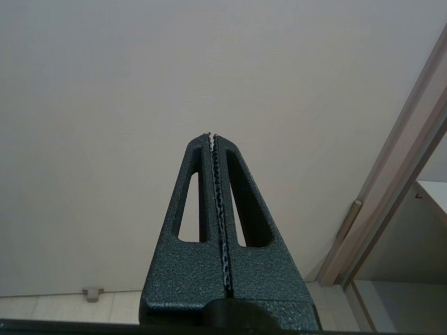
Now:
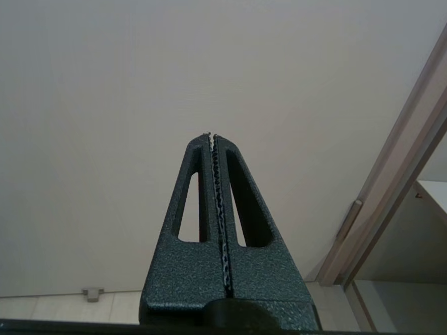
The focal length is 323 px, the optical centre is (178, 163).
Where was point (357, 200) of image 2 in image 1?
[356, 200]
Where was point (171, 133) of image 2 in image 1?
[170, 134]
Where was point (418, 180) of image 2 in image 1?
[418, 180]
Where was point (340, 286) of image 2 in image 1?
[339, 286]
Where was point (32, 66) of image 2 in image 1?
[31, 66]
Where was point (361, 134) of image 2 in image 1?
[361, 134]
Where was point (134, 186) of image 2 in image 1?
[134, 186]
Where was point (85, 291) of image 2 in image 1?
[84, 291]
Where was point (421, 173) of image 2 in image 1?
[421, 173]
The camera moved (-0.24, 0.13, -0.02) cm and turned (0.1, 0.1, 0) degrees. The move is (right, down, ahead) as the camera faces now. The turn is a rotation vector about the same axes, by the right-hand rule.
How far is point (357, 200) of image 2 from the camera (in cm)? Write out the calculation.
Match in image 1: (356, 200)
Lens distortion: small
Corrected for the turn = (356, 200) rotated by (-0.1, -0.1, 0) degrees = (355, 201)
Parallax in x = 355 - 357 = -2 px, too small to triangulate
Estimated depth: about 70.0 cm
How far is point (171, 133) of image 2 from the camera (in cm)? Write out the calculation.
Match in image 1: (170, 134)
Lens distortion: small
Corrected for the turn = (170, 134) rotated by (-0.1, -0.1, 0) degrees = (169, 135)
Parallax in x = 169 - 171 = -2 px, too small to triangulate
Estimated depth: about 56.8 cm
